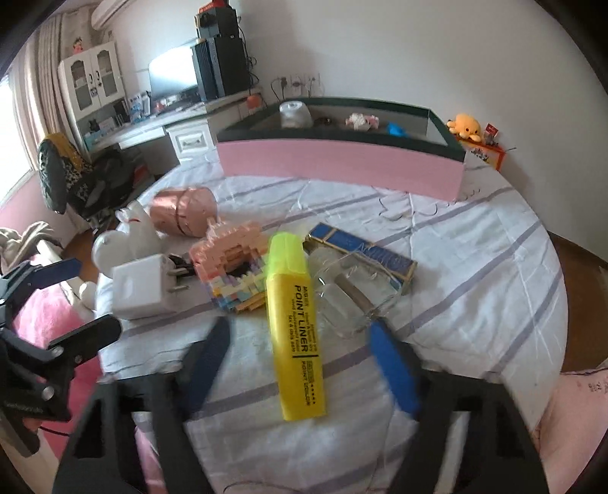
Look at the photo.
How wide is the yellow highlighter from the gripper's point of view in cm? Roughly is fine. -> Roughly 2 centimetres
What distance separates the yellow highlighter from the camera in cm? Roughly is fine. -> Roughly 10 centimetres
